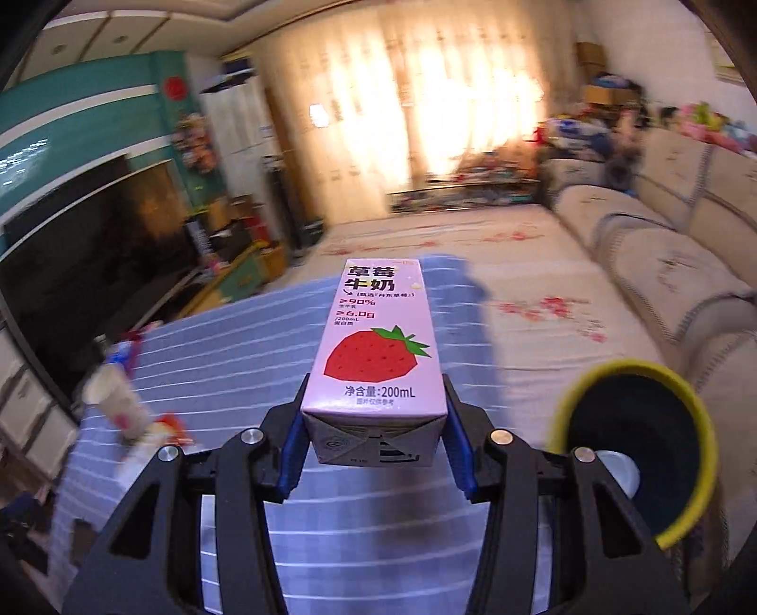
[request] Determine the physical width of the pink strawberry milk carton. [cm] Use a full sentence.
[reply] Edge to edge, the pink strawberry milk carton spans 5 cm.
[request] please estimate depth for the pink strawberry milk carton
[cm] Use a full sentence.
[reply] The pink strawberry milk carton is at a depth of 12 cm.
